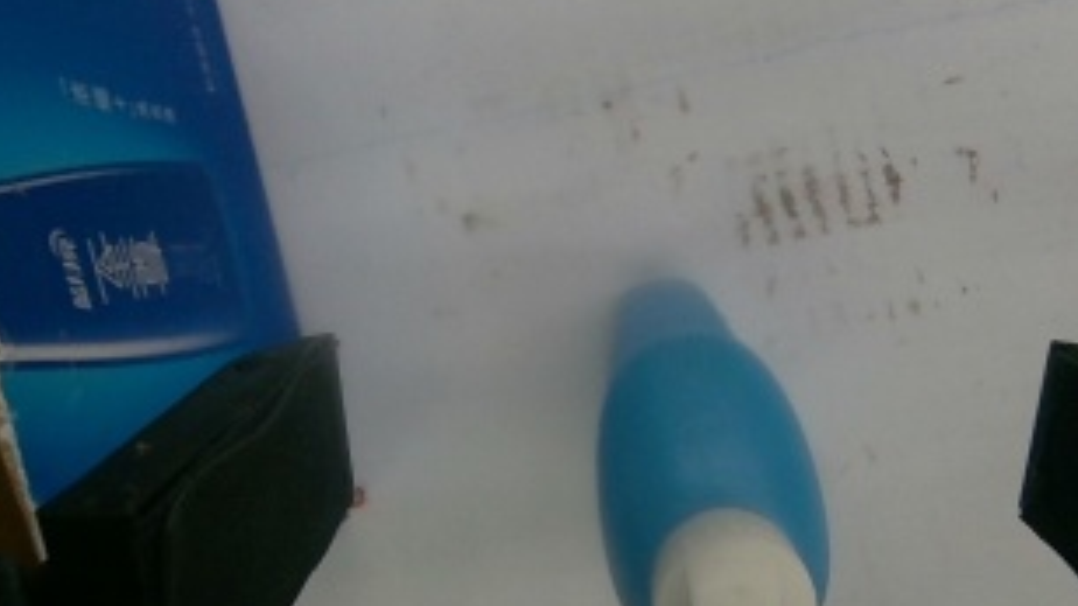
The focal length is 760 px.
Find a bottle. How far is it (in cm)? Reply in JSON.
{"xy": [712, 492], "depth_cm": 16.4}
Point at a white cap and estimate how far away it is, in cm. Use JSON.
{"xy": [733, 583], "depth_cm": 14.5}
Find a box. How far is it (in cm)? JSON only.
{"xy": [78, 281], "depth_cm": 20.3}
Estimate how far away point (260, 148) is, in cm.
32.2
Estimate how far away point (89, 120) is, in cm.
21.9
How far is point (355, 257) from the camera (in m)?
0.329
